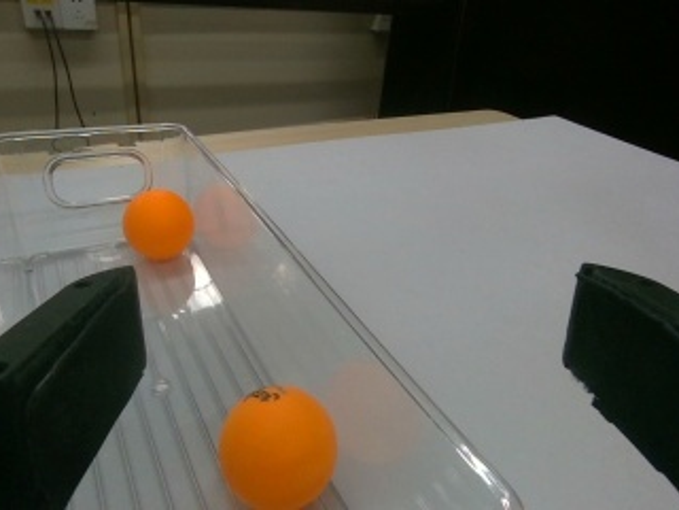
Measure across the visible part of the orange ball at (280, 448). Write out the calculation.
Physical span ≈ 3.8 cm
Endpoints: (219, 448), (336, 448)
Span in pixels = 336 − 219 = 117 px
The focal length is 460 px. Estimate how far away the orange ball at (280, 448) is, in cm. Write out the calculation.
Distance = focal length × physical span ÷ span in pixels = 460 × 3.8 ÷ 117 = 14.9 cm
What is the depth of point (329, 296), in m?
0.15
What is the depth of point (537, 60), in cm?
118.4
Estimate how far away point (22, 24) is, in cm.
118.1
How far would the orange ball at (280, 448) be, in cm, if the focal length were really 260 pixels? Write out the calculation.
Distance = focal length × physical span ÷ span in pixels = 260 × 3.8 ÷ 117 = 8.4 cm
